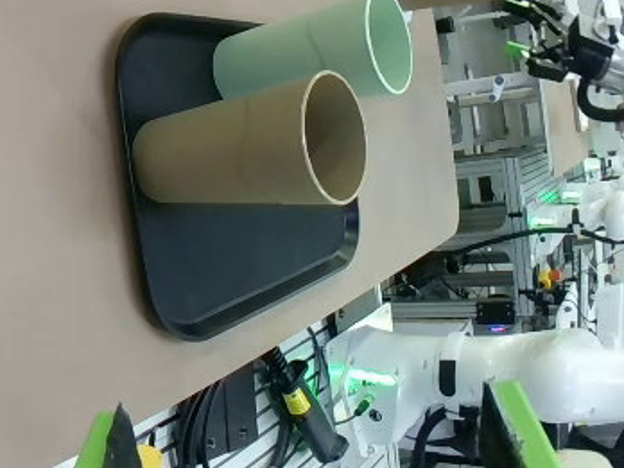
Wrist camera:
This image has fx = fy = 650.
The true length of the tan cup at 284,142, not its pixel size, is 169 millimeters.
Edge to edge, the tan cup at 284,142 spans 71 millimeters.
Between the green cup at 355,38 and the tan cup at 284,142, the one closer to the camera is the tan cup.
